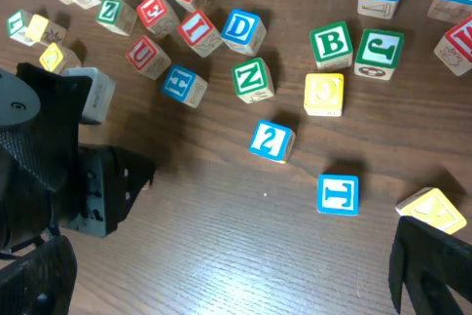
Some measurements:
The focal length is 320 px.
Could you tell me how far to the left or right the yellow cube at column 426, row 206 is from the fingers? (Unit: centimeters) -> Right 14.4 cm
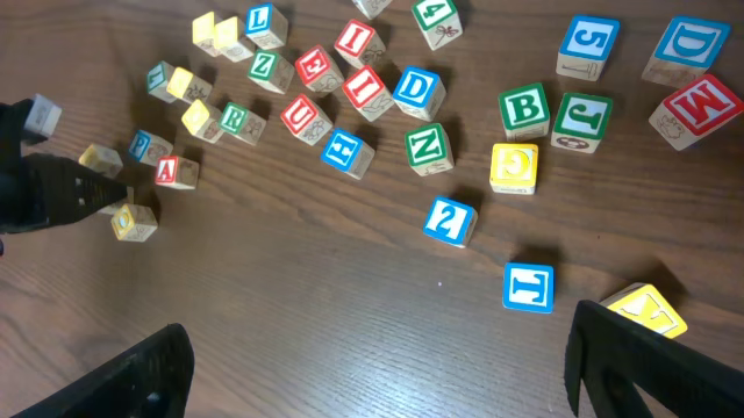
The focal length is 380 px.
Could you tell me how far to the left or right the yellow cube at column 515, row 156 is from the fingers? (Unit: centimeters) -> Right 10.1 cm
